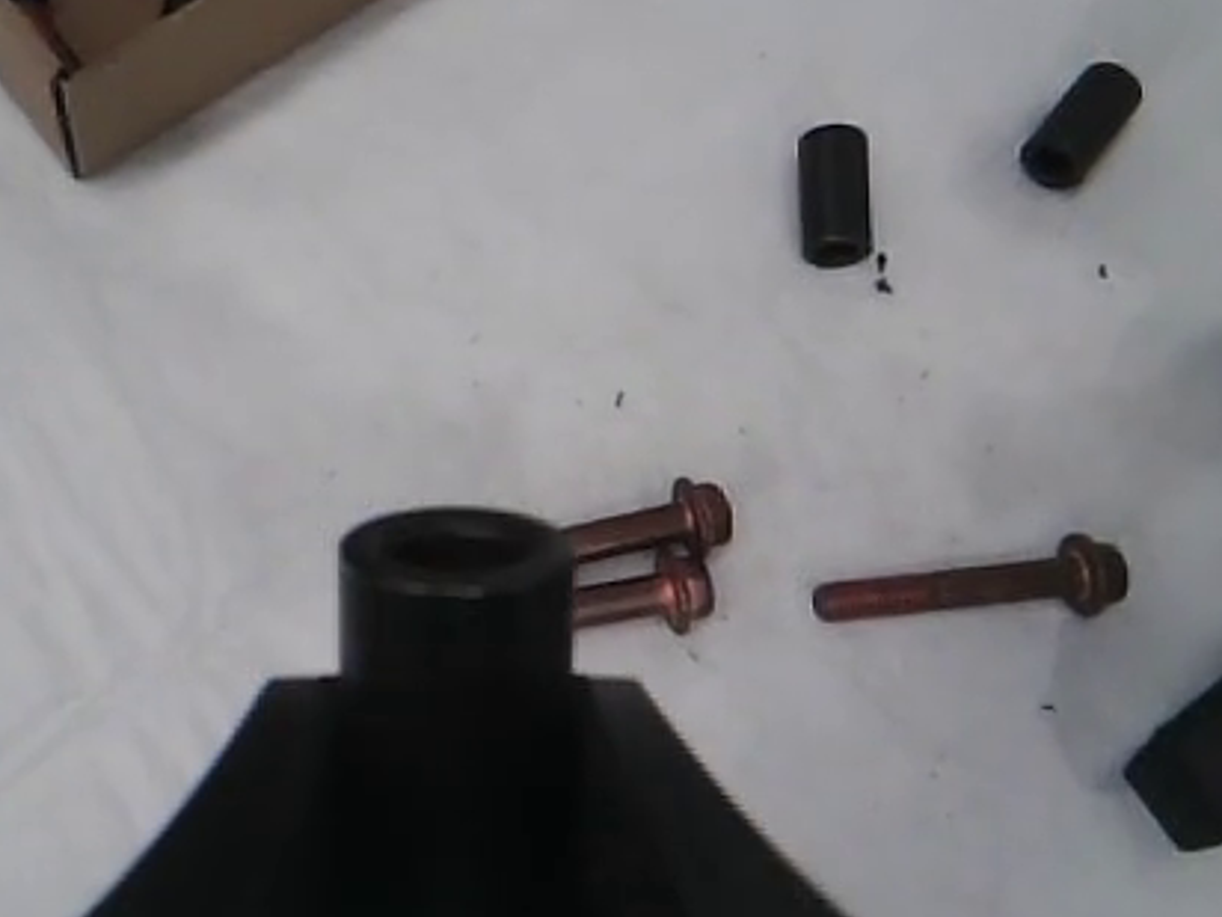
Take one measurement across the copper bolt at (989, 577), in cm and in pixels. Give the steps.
Actual span ≈ 6.9 cm
Edge pixels: (834, 581), (1127, 574)
Apparent span = √((1127 − 834)² + (581 − 574)²) = 293 px
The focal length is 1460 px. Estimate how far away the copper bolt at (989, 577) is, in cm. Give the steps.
Depth = focal length × actual span / apparent span = 1460 × 6.9 / 293 = 34.4 cm
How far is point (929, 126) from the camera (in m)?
0.390
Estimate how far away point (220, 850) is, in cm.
8.8
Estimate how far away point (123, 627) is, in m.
0.323
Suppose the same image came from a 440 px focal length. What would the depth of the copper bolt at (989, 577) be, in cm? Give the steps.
Depth = focal length × actual span / apparent span = 440 × 6.9 / 293 = 10.4 cm
